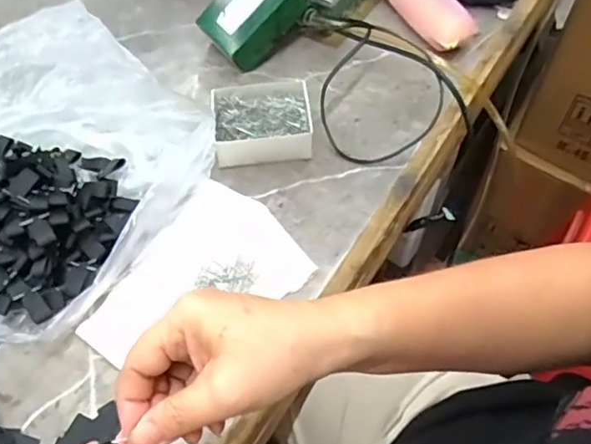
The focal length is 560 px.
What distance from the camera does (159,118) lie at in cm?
58.1

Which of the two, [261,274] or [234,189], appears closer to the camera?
[261,274]

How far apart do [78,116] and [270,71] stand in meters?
0.23

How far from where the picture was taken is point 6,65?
0.64m

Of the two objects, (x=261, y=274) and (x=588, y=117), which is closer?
(x=261, y=274)

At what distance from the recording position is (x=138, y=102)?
1.941 ft

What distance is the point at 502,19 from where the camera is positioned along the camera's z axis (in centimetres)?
69.6

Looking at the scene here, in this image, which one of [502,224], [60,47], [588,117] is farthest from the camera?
[502,224]

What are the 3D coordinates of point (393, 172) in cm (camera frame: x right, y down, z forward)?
(10.0, -5.0, 57.9)

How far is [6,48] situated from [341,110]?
0.42m

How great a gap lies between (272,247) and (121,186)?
0.17 meters

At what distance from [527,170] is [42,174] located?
800mm

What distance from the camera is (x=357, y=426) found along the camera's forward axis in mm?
526

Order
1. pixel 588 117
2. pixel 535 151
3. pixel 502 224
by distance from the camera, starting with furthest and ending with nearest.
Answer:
pixel 502 224 → pixel 535 151 → pixel 588 117

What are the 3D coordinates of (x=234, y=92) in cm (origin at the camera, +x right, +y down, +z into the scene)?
(-6.4, -13.5, 58.8)

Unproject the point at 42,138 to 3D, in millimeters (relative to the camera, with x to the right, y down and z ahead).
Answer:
(-266, -88, 576)

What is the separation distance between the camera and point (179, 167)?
55.7cm

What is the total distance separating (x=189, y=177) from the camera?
0.56 meters

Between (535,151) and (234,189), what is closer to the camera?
(234,189)

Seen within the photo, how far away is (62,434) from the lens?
1.431ft

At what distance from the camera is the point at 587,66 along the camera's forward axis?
826 millimetres

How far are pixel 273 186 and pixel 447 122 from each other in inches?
7.31

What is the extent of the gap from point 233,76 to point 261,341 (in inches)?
18.00
